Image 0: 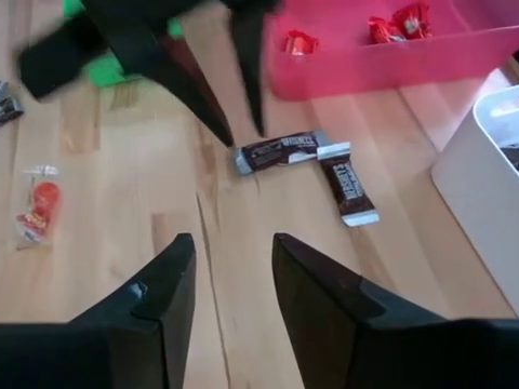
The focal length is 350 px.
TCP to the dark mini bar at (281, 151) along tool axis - 9 in
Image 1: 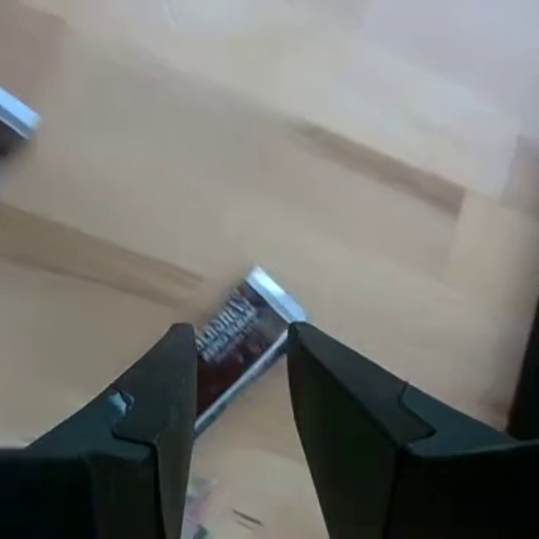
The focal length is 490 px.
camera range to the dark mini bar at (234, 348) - 7 in
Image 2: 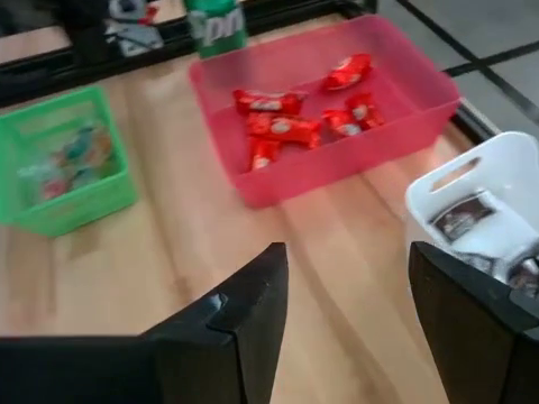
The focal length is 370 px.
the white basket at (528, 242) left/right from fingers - 7 in to the right
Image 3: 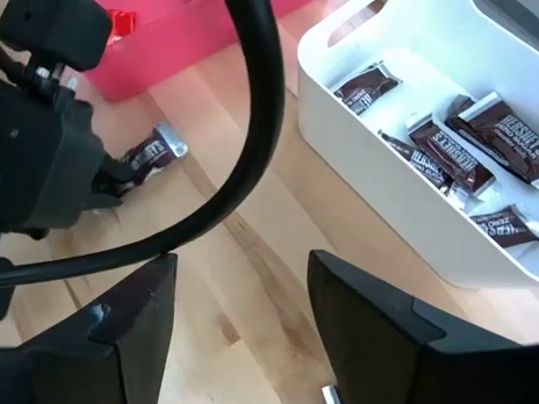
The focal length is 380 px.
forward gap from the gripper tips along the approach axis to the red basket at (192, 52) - 10 in
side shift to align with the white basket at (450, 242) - 5 in to the right
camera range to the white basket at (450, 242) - 8 in
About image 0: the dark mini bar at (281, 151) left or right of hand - Right
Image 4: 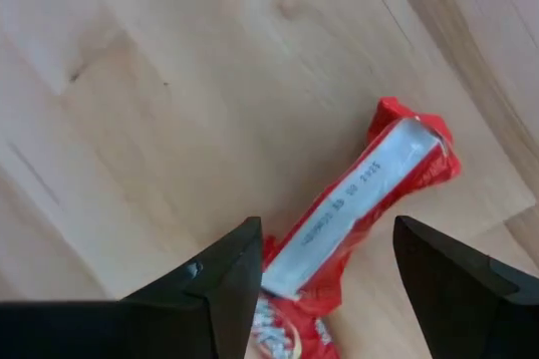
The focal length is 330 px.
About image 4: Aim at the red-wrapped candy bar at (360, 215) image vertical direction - Up
